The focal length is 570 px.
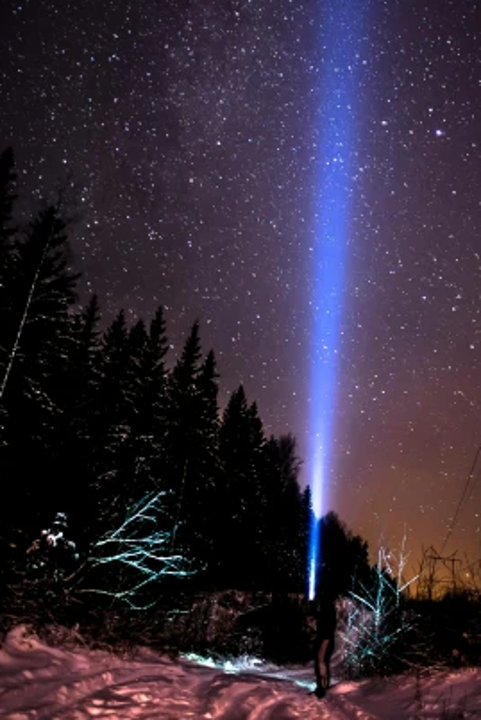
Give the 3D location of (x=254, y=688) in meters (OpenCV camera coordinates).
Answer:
(0.36, 5.32, 10.68)

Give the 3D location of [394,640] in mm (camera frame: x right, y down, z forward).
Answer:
(4295, 7393, 16591)

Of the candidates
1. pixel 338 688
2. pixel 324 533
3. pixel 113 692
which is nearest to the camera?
pixel 113 692

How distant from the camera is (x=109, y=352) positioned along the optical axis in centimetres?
3483

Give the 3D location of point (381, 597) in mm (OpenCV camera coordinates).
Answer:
(4949, 7844, 20582)

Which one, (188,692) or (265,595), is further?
(265,595)

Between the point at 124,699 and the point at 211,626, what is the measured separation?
22.1 metres

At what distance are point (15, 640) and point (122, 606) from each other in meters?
7.21

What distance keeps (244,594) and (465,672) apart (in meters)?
20.7

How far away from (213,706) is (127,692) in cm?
113

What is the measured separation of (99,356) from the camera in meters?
32.4

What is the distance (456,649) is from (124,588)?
9439 mm

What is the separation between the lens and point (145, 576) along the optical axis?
70.8 feet

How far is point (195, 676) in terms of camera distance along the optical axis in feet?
39.2

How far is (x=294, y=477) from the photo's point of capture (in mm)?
58576

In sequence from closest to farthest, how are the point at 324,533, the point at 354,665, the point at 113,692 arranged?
1. the point at 113,692
2. the point at 354,665
3. the point at 324,533

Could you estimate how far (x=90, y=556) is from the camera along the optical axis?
14961mm

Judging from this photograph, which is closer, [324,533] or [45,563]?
[45,563]

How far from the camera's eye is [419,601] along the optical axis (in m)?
19.0

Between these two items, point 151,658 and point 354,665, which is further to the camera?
point 354,665

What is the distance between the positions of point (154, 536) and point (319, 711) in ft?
24.6

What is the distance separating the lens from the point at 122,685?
9.16 metres

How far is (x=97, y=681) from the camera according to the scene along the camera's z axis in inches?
355
